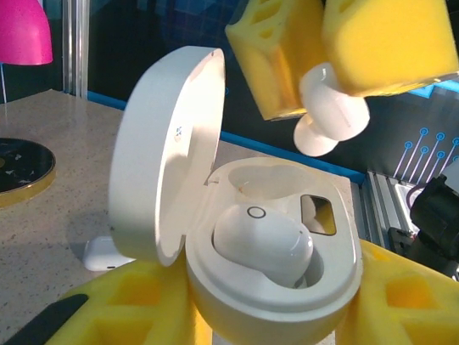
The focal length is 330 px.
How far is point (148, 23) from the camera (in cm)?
72.7
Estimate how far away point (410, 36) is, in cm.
7.6
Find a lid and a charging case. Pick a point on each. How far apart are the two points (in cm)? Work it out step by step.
Lid: at (168, 137), depth ≈ 5.8 cm
Charging case: at (168, 198), depth ≈ 7.2 cm
Offset across the image ≈ 1.4 cm
Depth offset = 7.2 - 5.8 = 1.4 cm
Total distance = sqrt(offset across the image^2 + depth offset^2) = sqrt(1.4^2 + 1.4^2) = 2.0 cm
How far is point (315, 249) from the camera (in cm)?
6.9
